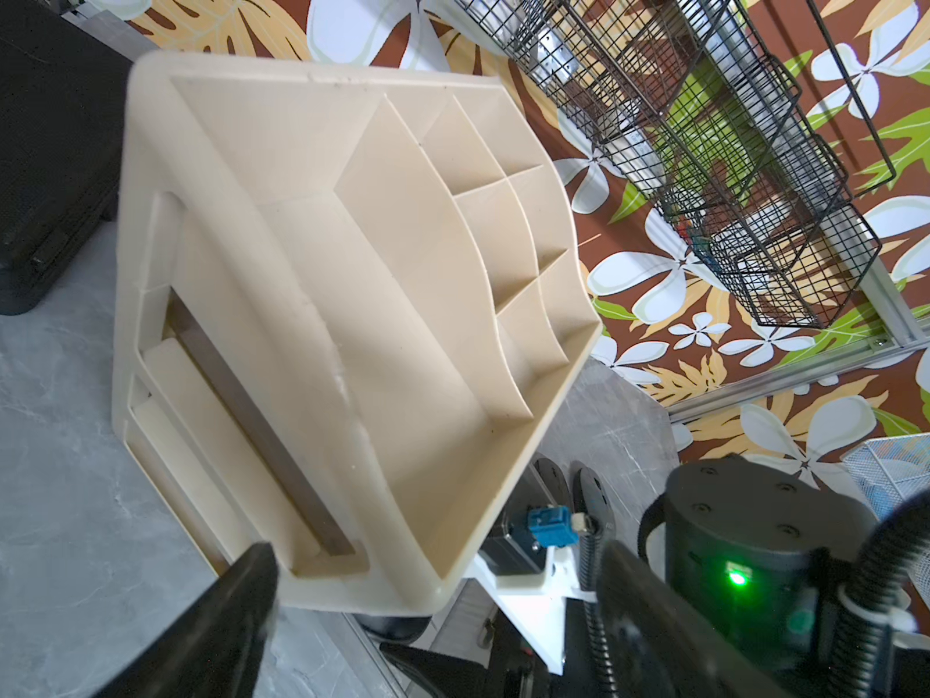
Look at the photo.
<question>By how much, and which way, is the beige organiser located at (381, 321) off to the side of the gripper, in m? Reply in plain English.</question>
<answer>With respect to the gripper tips, the lateral displacement of the beige organiser located at (381, 321) is 0.028 metres left.</answer>
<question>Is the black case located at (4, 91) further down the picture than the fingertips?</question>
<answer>Nope.</answer>
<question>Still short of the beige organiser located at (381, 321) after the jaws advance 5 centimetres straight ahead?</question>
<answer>yep</answer>
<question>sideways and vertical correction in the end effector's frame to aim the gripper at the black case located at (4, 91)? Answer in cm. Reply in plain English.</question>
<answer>The in-plane displacement from the gripper axis to the black case located at (4, 91) amounts to 30.5 centimetres left and 11.4 centimetres up.</answer>
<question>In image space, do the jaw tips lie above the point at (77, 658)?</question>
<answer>Yep.</answer>
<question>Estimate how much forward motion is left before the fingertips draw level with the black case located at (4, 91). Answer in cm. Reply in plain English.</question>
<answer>The forward offset of the black case located at (4, 91) from the gripper's fingertips along the gripper's pointing direction is 26.3 centimetres.</answer>
